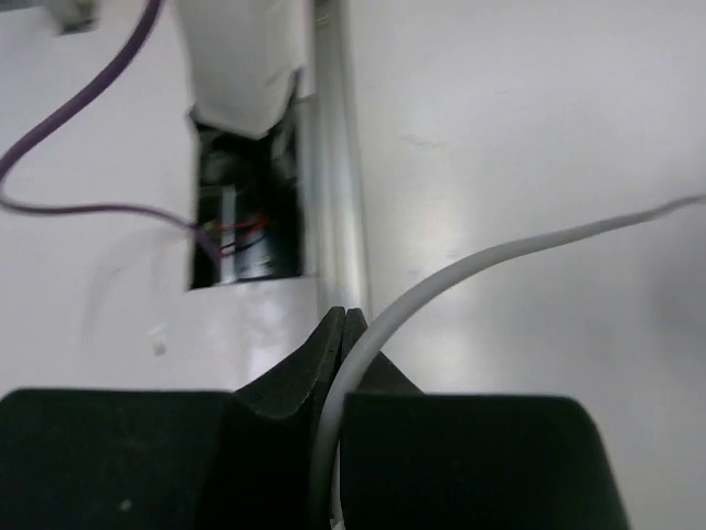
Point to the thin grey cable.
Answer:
(496, 257)

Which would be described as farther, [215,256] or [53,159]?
[53,159]

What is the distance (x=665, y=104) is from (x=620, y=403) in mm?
298

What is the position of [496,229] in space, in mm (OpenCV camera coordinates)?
(125, -30, 404)

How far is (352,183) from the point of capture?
43.7 cm

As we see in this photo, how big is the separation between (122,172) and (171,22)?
0.208m

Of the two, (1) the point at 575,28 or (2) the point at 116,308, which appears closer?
(2) the point at 116,308

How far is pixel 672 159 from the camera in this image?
407 mm

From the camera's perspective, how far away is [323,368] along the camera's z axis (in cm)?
9.1

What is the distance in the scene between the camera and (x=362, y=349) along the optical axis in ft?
0.335

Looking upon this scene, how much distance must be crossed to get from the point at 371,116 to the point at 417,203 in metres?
0.113

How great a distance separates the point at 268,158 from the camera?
1.070ft

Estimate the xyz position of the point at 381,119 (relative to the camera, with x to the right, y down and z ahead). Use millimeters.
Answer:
(19, -149, 455)

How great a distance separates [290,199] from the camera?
1.409 ft

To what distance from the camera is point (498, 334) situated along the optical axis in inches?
14.69

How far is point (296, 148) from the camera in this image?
452 mm

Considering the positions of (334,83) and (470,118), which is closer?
(470,118)

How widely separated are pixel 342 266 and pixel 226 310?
4.51 inches
